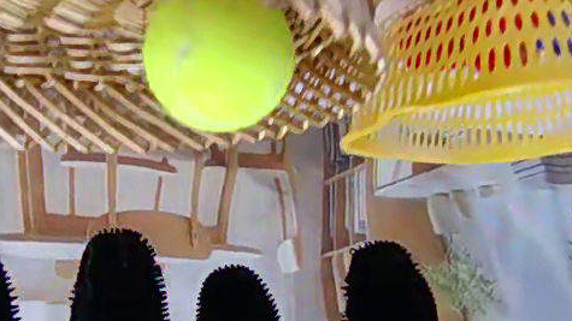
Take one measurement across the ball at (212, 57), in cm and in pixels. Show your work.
True span: about 6.2 cm
Edge pixels: (143, 57), (294, 57)
Span in pixels = 294 - 143 = 151 px
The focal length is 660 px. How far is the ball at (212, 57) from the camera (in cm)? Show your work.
Depth = focal length * true span / span in pixels = 660 * 6.2 / 151 = 27.1 cm
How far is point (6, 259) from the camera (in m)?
0.673
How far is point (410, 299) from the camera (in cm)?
12.3
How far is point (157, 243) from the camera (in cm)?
80.0
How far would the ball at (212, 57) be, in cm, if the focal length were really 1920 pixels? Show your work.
Depth = focal length * true span / span in pixels = 1920 * 6.2 / 151 = 78.8 cm
